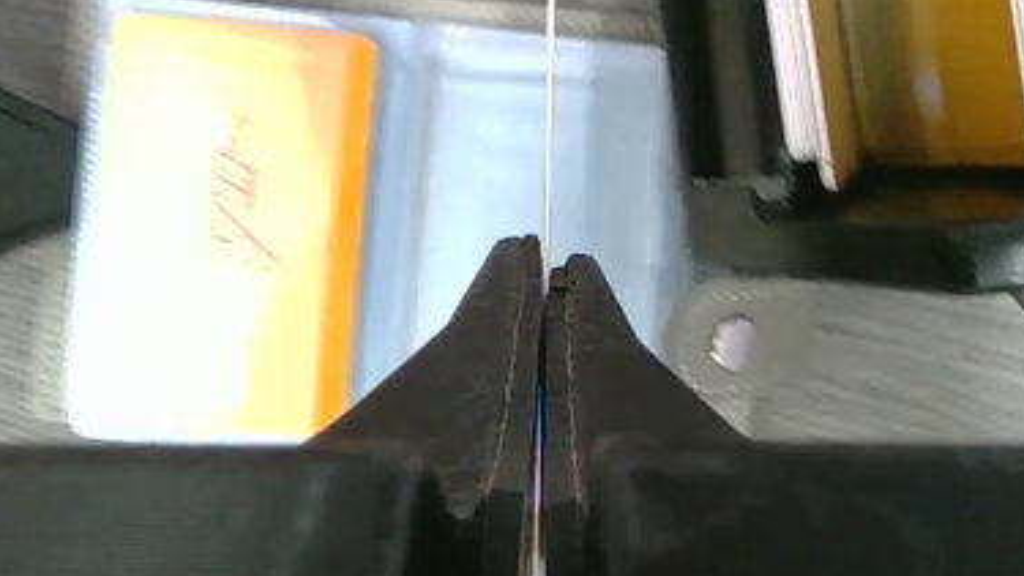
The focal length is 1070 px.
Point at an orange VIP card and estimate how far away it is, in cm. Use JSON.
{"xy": [228, 135], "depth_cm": 21.9}
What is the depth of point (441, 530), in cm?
4.4
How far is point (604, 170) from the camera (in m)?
0.222
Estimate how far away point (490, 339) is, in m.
0.107
